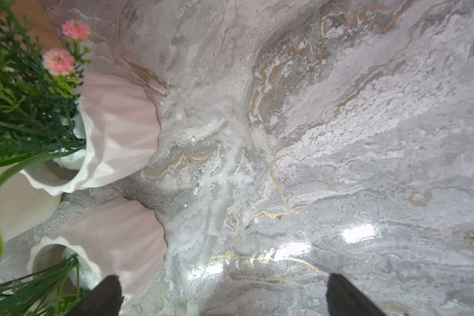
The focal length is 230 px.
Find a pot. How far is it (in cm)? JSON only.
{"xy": [116, 106], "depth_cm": 17.0}
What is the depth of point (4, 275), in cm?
34.4
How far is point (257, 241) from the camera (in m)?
0.212
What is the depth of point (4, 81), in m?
0.105
